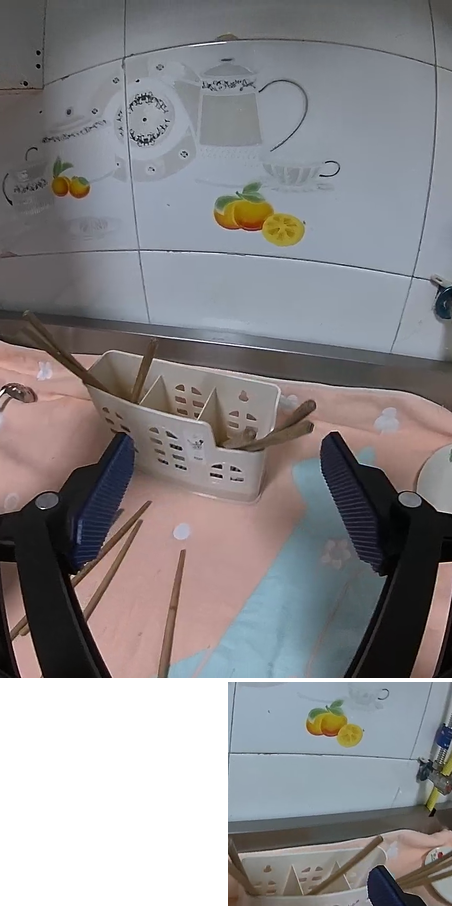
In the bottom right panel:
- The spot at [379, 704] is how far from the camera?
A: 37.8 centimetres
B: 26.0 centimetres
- A: 37.8 centimetres
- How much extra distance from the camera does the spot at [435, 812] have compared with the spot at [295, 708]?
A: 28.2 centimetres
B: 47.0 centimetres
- A: 28.2 centimetres
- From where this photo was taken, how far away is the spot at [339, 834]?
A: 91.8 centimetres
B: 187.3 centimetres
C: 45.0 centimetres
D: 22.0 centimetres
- C: 45.0 centimetres
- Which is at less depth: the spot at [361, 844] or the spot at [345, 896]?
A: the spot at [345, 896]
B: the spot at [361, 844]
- A: the spot at [345, 896]
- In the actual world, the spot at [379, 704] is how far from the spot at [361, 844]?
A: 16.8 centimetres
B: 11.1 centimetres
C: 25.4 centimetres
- C: 25.4 centimetres
